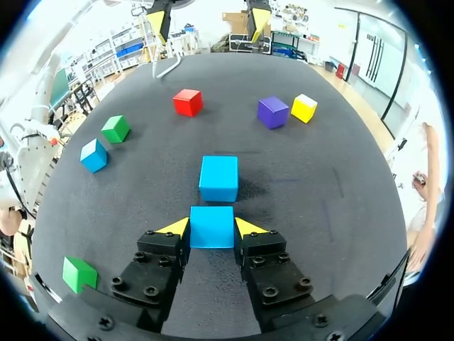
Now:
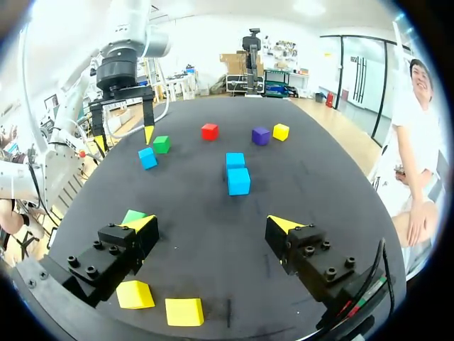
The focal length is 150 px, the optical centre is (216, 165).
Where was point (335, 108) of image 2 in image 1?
[345, 80]
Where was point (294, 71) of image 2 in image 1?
[304, 36]
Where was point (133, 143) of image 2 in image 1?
[93, 125]
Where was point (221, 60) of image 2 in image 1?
[224, 19]
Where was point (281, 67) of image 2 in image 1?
[290, 31]
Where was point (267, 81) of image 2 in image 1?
[274, 42]
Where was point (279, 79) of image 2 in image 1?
[287, 41]
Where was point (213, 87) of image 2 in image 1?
[215, 45]
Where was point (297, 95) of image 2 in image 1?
[306, 60]
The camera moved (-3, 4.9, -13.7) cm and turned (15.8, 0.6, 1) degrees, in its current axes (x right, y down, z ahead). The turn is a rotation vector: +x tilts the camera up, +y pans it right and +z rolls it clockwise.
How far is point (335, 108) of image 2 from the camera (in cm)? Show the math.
Match in image 1: (345, 80)
Lens distortion: too large to triangulate
Estimated depth ≈ 315.8 cm
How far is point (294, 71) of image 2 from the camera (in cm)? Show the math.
Match in image 1: (304, 36)
Lens distortion: too large to triangulate
Estimated depth ≈ 355.5 cm
